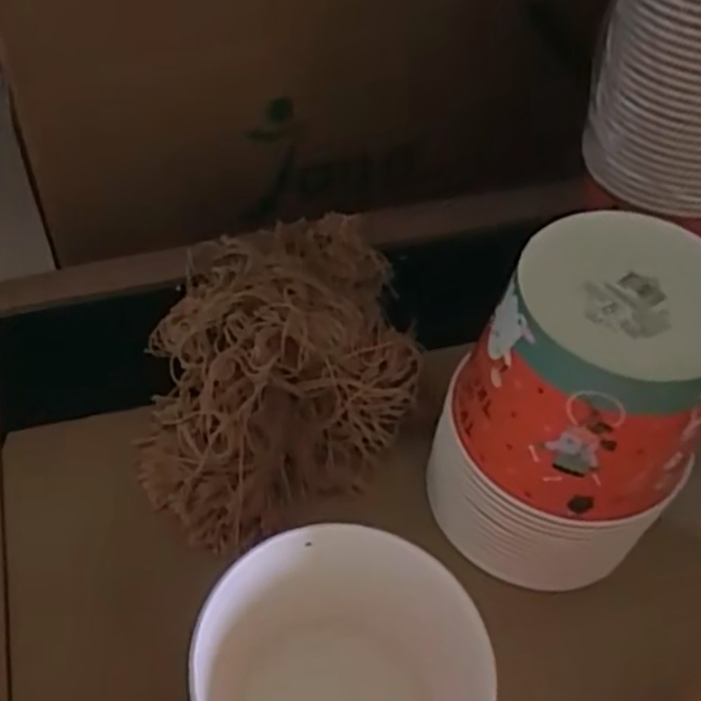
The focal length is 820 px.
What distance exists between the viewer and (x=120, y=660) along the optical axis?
0.555m

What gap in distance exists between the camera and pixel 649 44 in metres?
0.591

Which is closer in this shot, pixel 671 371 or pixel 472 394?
pixel 671 371

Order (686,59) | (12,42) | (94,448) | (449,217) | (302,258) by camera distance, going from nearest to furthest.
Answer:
(686,59) < (94,448) < (302,258) < (449,217) < (12,42)

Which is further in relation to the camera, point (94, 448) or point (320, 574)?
point (94, 448)

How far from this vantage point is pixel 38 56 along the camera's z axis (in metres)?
1.191

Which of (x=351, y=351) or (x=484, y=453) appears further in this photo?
(x=351, y=351)

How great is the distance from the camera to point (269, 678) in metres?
0.555

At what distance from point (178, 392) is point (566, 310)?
341 millimetres

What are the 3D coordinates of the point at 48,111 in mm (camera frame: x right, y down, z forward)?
(-469, -371, 1243)

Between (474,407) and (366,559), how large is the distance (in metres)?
0.122

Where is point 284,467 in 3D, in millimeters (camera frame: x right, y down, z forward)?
(-54, 93, 644)

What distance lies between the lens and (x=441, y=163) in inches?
44.32

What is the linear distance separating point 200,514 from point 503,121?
2.359 feet

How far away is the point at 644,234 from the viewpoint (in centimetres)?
50.2

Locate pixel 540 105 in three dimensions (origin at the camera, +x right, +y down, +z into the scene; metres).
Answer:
(0.238, -0.310, 1.084)

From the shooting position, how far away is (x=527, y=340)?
0.474 meters

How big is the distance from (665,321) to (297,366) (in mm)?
270

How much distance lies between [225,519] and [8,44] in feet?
3.042

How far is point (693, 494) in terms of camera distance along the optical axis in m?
0.650

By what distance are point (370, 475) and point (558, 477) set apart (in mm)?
178

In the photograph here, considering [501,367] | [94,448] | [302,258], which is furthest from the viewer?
[302,258]

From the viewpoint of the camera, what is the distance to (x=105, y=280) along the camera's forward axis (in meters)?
0.781
